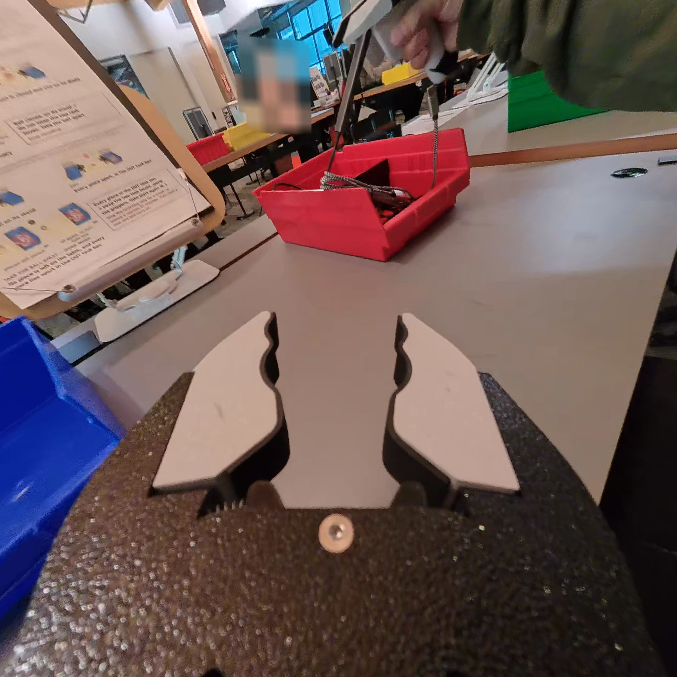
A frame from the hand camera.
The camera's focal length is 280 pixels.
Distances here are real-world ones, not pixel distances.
Question: Please estimate how far pixel (79, 306) lies from pixel (576, 412).
Answer: 228.5 cm

Question: Which is more close to camera, pixel (81, 654) or pixel (570, 240)?
Answer: pixel (81, 654)

Question: Distance between pixel (228, 553) and pixel (570, 240) please
Answer: 41.3 cm

Question: Distance from pixel (49, 468) to pixel (45, 241)?
Answer: 28.1 cm

